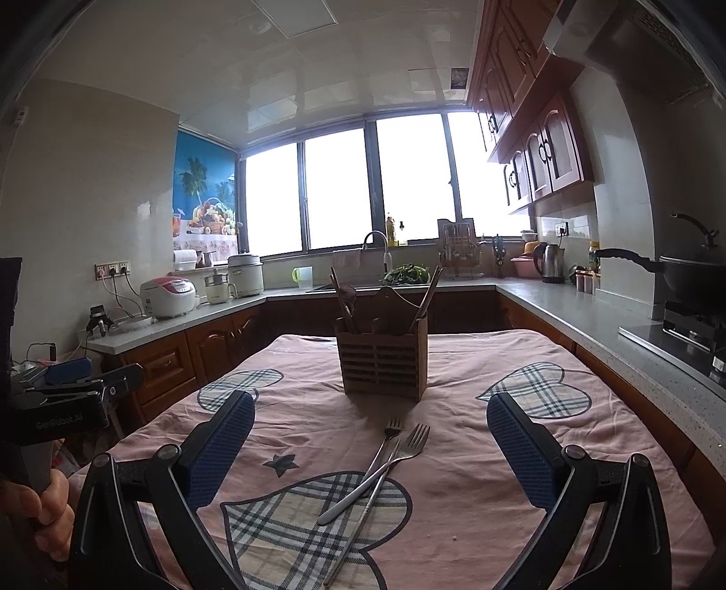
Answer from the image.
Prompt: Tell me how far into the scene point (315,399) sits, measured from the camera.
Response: 47.1 cm.

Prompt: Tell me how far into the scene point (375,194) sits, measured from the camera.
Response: 219.7 cm.

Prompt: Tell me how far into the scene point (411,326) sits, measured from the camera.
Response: 46.2 cm.

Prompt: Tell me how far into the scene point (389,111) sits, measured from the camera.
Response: 197.5 cm.

